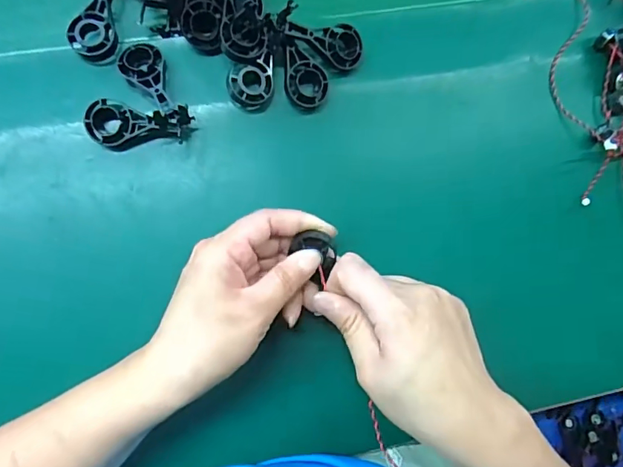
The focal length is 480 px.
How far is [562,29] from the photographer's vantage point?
356mm

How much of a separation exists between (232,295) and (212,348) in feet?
0.09

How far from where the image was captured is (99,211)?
1.013 ft

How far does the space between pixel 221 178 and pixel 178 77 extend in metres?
0.07

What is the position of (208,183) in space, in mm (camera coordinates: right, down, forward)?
(-68, -33, 317)

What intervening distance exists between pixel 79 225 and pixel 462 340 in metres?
0.25

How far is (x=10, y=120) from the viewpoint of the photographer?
30.4 cm

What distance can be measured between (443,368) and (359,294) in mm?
55

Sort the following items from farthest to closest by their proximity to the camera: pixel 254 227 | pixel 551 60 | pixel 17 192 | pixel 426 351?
pixel 551 60, pixel 17 192, pixel 254 227, pixel 426 351

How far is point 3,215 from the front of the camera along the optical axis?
0.30 meters

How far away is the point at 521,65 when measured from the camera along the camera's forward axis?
0.35 meters

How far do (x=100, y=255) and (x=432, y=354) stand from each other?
0.22 meters

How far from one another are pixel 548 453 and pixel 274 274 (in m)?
0.17

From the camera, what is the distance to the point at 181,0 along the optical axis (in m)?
0.30

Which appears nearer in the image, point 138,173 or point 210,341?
point 210,341

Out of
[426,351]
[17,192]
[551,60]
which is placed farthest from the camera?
[551,60]

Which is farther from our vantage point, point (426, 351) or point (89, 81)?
point (89, 81)

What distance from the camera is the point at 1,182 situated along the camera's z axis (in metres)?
0.30

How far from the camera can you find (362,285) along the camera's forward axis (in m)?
0.25

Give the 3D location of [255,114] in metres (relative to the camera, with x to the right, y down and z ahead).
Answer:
(-0.038, -0.081, 0.324)

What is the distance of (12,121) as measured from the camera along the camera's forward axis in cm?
30.4

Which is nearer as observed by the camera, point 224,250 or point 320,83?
point 224,250

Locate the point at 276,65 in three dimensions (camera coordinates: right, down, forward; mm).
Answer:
(-23, -113, 318)
